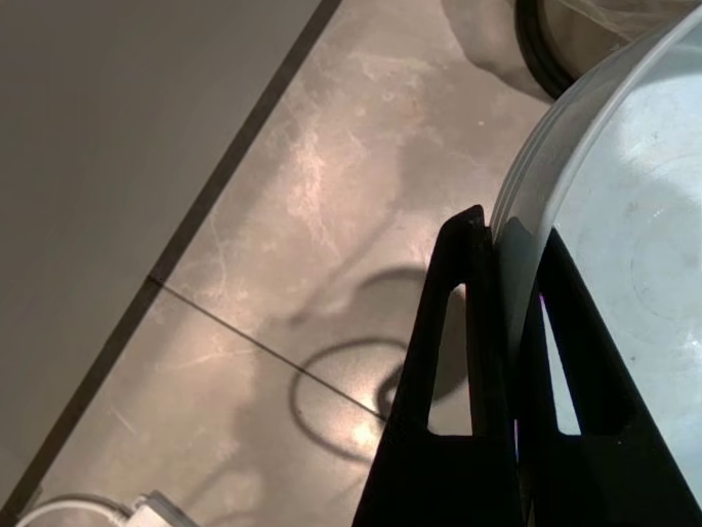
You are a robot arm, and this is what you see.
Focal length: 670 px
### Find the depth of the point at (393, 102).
Approximately 69.3cm.

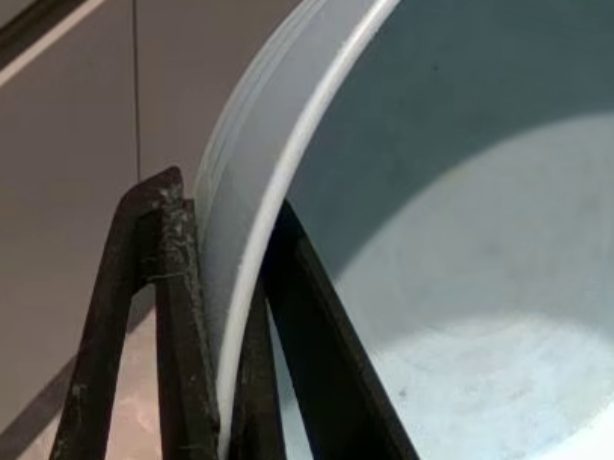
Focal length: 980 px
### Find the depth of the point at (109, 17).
Approximately 58.4cm.

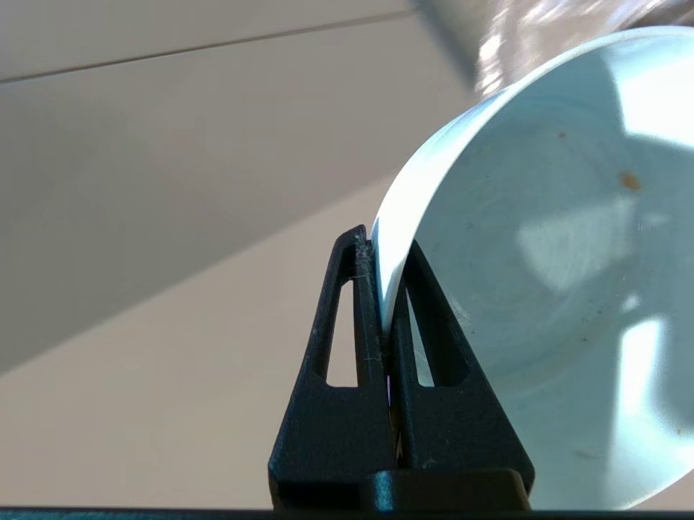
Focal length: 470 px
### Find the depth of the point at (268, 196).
Approximately 44.3cm.

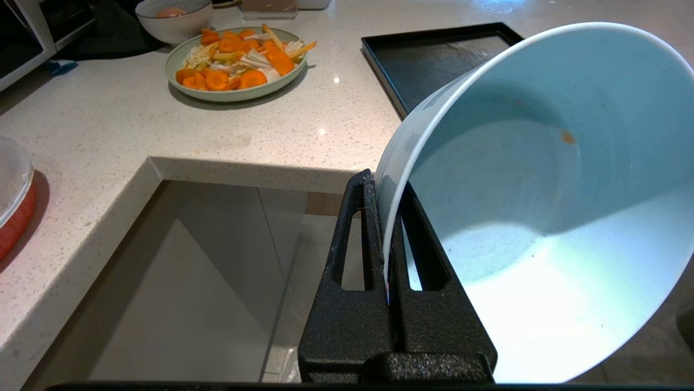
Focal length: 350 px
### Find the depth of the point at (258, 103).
Approximately 46.1cm.

